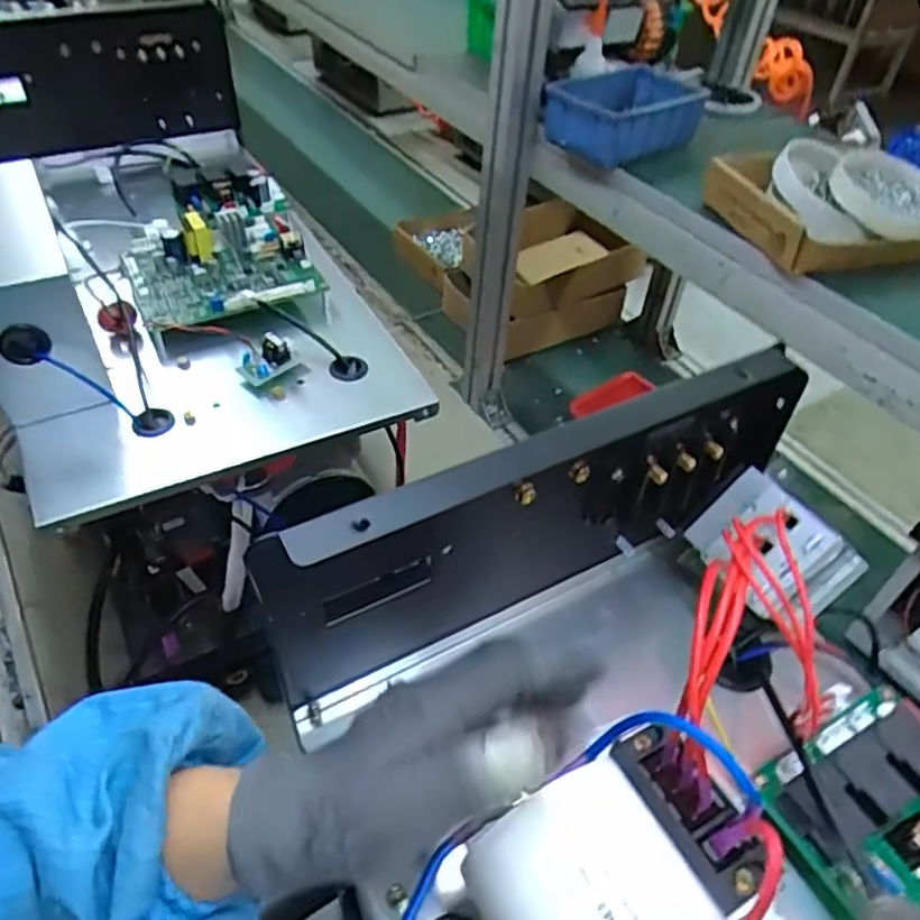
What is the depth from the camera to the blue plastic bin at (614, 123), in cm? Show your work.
Opposite edges: (543, 133), (706, 99)
Physical size across the view ≈ 17.4 cm
Size in pixels = sqrt((706 - 543)^2 + (133 - 99)^2) = 167 px
Focal length ≈ 720 px
Depth = focal length * physical size / size in pixels = 720 * 17.4 / 167 = 75.0 cm
